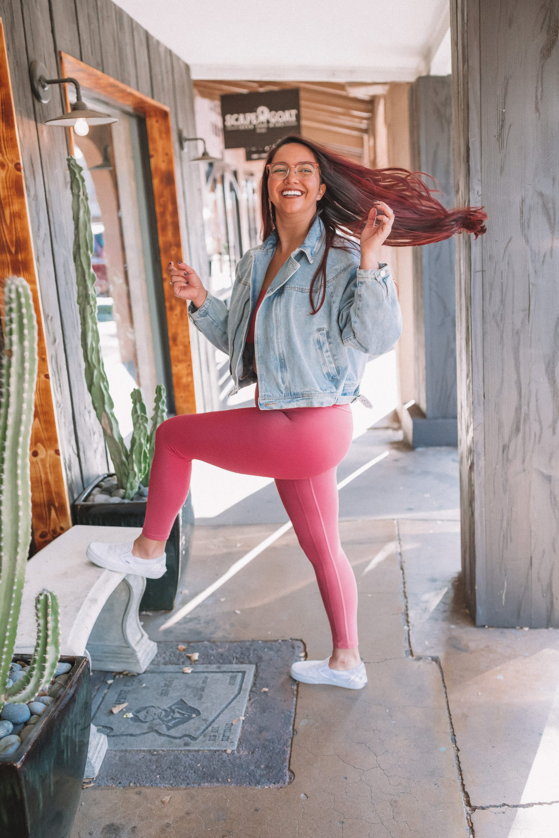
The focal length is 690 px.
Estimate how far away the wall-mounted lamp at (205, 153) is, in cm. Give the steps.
Edges: (180, 129), (209, 163)
Physical size ≈ 33.8 cm
Apparent size = √((209 − 180)² + (163 − 129)²) = 45 px
Depth = focal length × physical size / apparent size = 690 × 33.8 / 45 = 518.3 cm
